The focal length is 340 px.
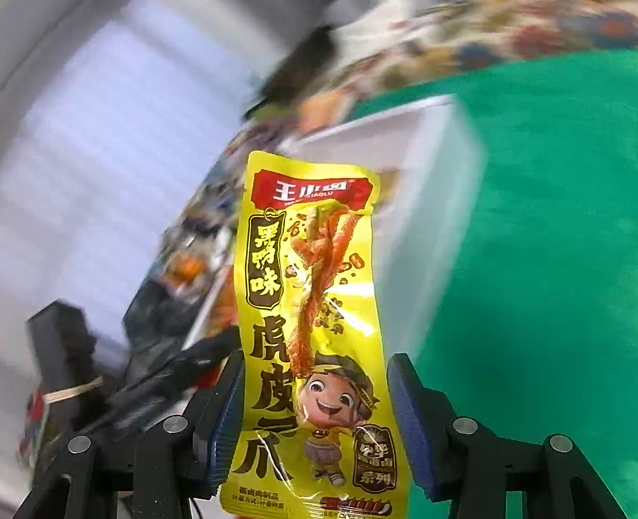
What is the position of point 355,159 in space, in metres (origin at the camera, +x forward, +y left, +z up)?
(0.573, -0.063, 0.175)

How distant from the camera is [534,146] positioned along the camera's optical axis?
35.4 centimetres

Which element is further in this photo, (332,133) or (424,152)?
(332,133)

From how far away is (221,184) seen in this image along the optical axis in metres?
1.32

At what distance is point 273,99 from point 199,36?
6.523 ft

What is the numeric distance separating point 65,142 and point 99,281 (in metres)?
1.34

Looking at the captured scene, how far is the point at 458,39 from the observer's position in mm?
804

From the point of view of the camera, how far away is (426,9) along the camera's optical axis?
1030mm

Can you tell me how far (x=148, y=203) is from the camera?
285.4 centimetres

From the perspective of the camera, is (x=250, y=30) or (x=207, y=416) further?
(x=250, y=30)

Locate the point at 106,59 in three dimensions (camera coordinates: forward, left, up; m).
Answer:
(2.262, 1.962, 1.875)

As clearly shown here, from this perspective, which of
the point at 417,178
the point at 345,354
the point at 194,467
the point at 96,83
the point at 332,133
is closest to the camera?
the point at 194,467

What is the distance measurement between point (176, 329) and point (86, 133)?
2677mm

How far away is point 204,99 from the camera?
9.443ft

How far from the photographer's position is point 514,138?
1.262ft

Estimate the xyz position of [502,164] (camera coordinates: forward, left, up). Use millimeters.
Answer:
(380, -237, 125)

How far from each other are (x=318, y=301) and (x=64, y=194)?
3.28 metres

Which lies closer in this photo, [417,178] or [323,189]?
[323,189]

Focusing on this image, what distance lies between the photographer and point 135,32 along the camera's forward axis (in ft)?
7.60

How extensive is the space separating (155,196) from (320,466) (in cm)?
323.9

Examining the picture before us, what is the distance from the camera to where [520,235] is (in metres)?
0.32

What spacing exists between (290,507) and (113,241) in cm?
323.4

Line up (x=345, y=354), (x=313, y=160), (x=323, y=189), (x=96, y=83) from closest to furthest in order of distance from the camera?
1. (x=345, y=354)
2. (x=323, y=189)
3. (x=313, y=160)
4. (x=96, y=83)
